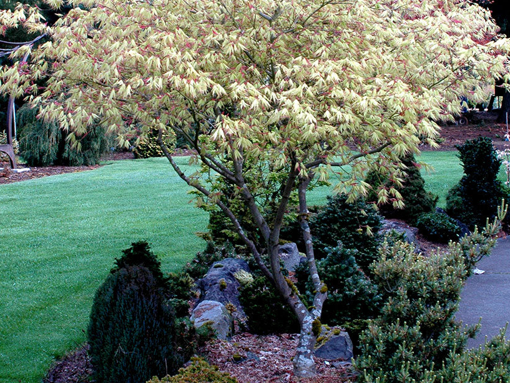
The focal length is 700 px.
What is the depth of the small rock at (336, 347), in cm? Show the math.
Edges: (314, 350), (353, 350)
Real size ≈ 30.5 cm
Size in pixels = 353 − 314 = 39 px
Distance from the camera = focal length × real size / size in pixels = 700 × 30.5 / 39 = 547.4 cm
